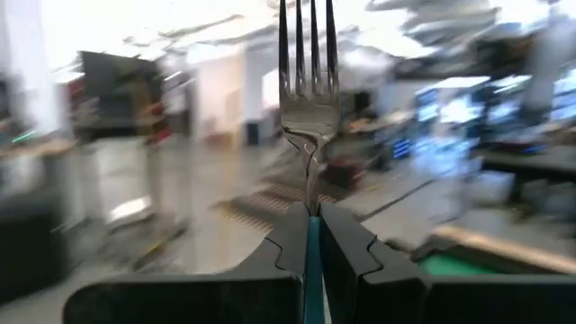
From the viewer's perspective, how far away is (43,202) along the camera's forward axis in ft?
5.382

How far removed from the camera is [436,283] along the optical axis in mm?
36

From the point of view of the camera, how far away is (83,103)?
2.075 metres

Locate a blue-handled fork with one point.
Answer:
[309, 112]

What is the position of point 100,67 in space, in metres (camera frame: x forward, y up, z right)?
(2.084, 0.705, -1.372)

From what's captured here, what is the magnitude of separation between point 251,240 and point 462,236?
1878 mm

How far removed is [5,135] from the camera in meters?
1.881

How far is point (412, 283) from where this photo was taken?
41 millimetres

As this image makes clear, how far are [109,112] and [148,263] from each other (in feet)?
3.734

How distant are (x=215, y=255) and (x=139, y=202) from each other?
39.53 inches

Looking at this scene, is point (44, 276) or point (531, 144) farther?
point (44, 276)

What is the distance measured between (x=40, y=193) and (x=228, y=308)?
2239mm

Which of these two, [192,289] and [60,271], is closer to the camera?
[192,289]

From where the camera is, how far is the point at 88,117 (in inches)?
82.86

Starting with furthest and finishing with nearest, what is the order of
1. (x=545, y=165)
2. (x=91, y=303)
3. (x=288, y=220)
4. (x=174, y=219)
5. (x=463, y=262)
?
(x=174, y=219) > (x=545, y=165) > (x=463, y=262) > (x=288, y=220) > (x=91, y=303)

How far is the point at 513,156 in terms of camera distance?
0.969 metres

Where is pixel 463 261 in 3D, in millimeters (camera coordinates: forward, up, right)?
(549, -184, 329)

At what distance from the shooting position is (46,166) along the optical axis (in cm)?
192.5
